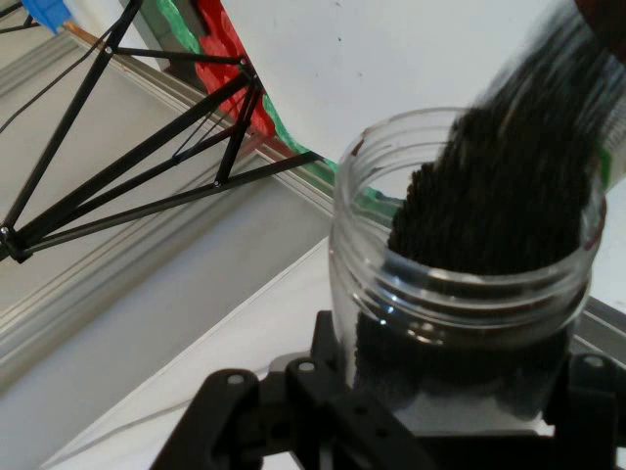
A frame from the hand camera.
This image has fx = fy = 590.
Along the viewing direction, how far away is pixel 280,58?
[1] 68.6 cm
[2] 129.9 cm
[1] 68.6 cm
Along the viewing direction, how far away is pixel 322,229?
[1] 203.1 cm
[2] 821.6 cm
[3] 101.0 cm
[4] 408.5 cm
[3] 101.0 cm
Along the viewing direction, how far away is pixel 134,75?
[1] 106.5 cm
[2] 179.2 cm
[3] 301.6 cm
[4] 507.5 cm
[2] 179.2 cm
